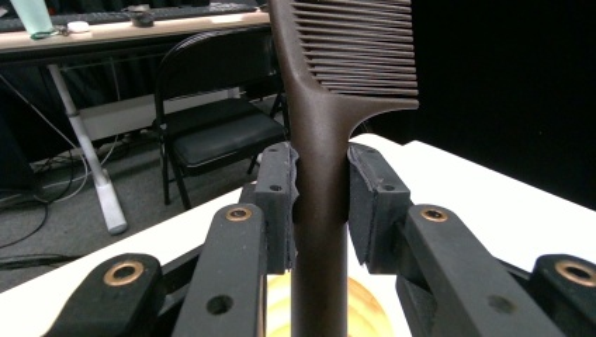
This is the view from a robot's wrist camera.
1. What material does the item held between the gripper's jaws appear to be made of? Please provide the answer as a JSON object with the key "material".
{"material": "plastic"}
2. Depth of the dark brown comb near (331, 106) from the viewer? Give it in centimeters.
approximately 10.2 centimeters
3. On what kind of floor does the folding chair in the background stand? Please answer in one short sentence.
The chair stands on a grey carpeted floor.
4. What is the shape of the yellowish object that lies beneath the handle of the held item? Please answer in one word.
Round
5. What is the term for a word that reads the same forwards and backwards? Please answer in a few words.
It is a palindrome.
